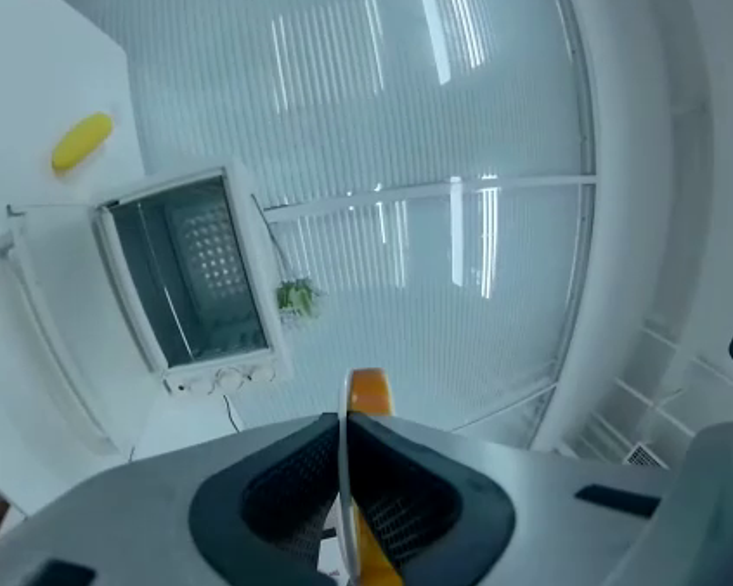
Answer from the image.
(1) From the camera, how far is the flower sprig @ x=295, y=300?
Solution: 23.8 inches
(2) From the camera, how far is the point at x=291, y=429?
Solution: 3.4 inches
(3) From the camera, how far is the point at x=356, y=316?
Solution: 35.8 inches
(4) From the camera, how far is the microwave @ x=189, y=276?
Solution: 25.1 inches
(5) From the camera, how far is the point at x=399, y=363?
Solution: 41.5 inches
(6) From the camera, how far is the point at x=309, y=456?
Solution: 3.1 inches
